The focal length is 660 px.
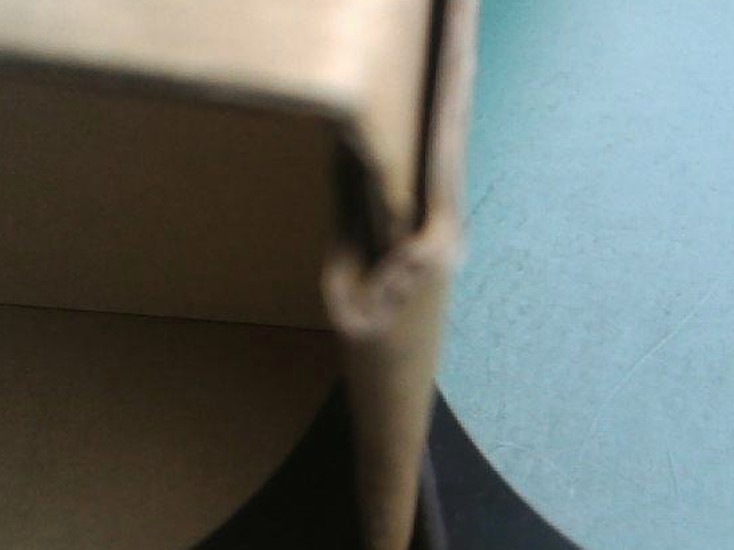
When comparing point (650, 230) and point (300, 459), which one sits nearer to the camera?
point (300, 459)

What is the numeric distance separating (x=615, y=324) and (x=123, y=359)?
16.6 centimetres

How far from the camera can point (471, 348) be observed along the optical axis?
0.228 m

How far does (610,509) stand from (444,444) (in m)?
0.134

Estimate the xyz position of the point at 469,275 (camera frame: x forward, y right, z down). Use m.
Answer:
(0.243, 0.038, 0.000)

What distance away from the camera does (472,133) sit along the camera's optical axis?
276mm

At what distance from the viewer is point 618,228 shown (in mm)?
253

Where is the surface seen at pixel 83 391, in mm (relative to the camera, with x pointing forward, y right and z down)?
(208, -87, 36)

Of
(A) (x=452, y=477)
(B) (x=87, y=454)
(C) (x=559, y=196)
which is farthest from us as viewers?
(C) (x=559, y=196)

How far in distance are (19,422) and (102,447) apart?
0.027 meters

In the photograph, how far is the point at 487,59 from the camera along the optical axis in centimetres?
29.8

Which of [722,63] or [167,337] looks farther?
[722,63]

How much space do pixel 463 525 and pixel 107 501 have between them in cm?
15.1

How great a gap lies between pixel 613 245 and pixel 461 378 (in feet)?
0.264

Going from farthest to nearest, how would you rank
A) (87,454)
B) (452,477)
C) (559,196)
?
(559,196), (87,454), (452,477)

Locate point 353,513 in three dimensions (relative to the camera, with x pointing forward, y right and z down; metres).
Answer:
(0.079, -0.002, 0.028)

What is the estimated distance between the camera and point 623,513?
0.665 feet

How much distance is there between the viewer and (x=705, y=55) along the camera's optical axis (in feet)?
0.982

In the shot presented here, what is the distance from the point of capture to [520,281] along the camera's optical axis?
0.792 ft

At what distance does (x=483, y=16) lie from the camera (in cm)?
31.1

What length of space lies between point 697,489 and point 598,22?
0.213 m

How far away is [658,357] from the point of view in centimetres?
22.7

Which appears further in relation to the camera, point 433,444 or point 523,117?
point 523,117
